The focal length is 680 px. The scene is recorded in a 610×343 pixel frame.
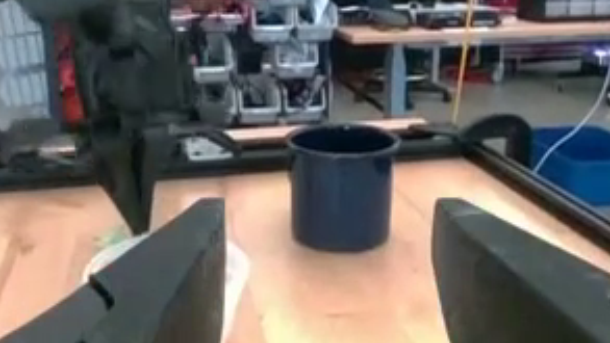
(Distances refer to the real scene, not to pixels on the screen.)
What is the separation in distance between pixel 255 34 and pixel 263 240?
1.815 meters

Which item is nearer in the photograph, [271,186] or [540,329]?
[540,329]

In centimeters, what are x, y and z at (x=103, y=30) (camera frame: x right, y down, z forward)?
(-14.6, -10.2, 47.1)

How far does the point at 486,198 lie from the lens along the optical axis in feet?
2.297

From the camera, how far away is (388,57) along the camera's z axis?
2774 millimetres

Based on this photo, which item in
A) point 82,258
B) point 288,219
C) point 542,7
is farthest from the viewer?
point 542,7

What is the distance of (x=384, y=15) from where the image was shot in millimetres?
2555

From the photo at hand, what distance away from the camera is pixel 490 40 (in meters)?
2.391

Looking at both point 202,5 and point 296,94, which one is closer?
point 202,5

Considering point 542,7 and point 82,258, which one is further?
point 542,7

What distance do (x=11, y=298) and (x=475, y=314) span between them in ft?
1.576

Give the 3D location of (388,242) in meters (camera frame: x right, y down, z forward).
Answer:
(0.071, 0.060, 0.600)

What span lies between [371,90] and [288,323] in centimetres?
327.7

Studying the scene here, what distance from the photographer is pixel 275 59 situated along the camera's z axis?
2387 millimetres

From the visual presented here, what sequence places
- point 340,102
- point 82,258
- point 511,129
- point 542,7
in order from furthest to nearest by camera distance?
point 340,102, point 542,7, point 511,129, point 82,258

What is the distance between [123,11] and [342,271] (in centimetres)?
26.3

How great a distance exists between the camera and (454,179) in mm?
753

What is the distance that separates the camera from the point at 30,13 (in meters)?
0.444

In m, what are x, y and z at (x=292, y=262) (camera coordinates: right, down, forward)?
(-0.012, 0.074, 0.559)

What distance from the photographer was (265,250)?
0.584 metres

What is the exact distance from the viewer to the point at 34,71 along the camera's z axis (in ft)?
8.618

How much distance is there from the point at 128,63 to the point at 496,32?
2128 mm

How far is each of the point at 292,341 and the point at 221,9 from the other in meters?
2.015
